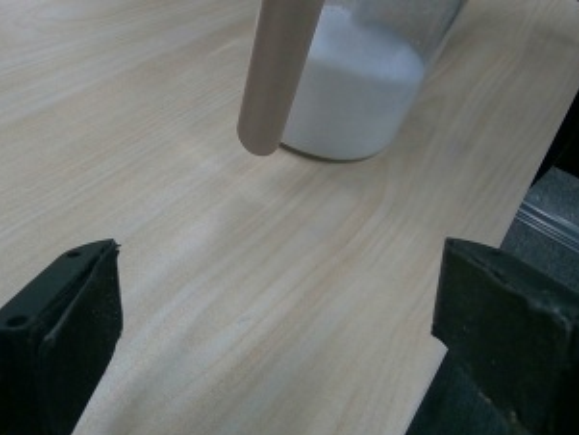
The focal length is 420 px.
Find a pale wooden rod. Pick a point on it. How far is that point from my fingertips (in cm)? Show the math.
Where the fingertips would meet: at (281, 259), depth ≈ 11.4 cm
Pale wooden rod: at (276, 77), depth ≈ 13.2 cm
Forward = object depth - fingertip depth = 13.2 - 11.4 = 1.8 cm
Right of the fingertips ≈ 0.0 cm
Down from the fingertips ≈ -5.6 cm
Straight-line distance = √(forward² + right² + down²) = √(1.8² + 0.0² + (-5.6)²) = 5.9 cm
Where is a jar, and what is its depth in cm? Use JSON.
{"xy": [358, 95], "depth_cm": 16.3}
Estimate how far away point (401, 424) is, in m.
0.125
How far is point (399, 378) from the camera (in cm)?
13.4
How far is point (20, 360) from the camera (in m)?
0.061
